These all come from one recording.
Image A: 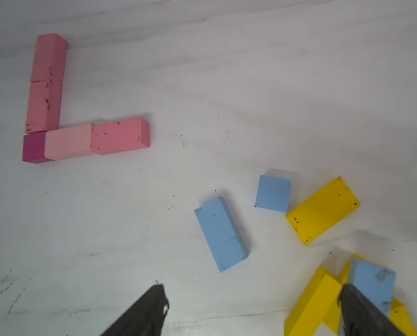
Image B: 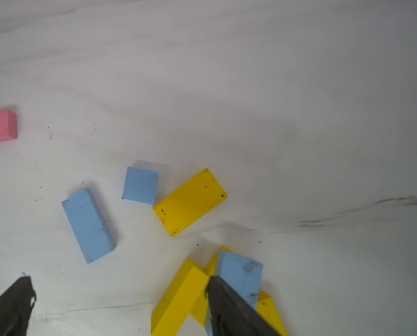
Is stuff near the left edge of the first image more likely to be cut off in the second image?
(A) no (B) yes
B
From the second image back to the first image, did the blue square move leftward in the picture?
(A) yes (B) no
B
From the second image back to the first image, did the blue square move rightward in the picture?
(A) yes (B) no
A
